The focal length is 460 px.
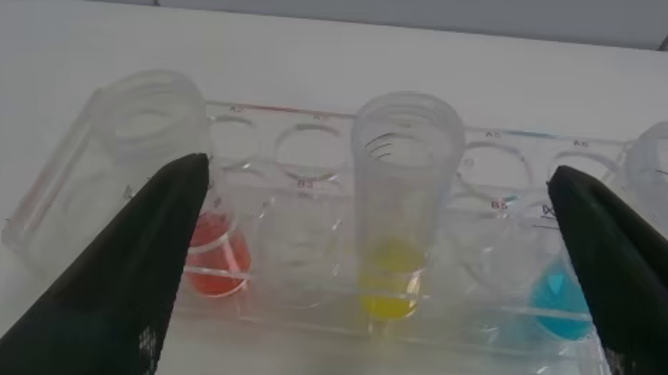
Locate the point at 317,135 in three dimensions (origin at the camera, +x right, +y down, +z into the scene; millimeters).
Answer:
(-10, -33, 293)

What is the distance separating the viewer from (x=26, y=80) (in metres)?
0.326

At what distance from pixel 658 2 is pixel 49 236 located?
1.370 ft

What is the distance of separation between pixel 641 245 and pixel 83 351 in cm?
10.0

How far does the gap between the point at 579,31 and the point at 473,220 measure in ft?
0.668

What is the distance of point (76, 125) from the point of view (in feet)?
0.955

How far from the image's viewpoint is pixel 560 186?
0.112 metres

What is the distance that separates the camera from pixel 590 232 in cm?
9.8

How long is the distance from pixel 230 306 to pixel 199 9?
26.1 cm

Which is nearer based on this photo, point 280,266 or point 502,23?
point 280,266

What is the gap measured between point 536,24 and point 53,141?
0.346 m

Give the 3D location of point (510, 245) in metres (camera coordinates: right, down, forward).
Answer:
(0.090, 0.029, 0.234)

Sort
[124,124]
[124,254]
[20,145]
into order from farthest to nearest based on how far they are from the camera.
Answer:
[20,145], [124,124], [124,254]

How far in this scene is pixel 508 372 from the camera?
20.2 cm

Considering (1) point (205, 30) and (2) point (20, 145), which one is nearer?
(2) point (20, 145)

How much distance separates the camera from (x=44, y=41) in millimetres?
354

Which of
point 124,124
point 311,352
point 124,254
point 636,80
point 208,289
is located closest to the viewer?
point 124,254

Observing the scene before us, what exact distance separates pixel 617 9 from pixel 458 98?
0.137m

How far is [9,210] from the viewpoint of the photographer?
258mm

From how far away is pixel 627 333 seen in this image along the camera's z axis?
0.279 ft

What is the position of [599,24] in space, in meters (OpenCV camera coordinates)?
(0.196, -0.120, 0.338)

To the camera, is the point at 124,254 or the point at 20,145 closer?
the point at 124,254

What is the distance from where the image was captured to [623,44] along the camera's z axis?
34.8cm
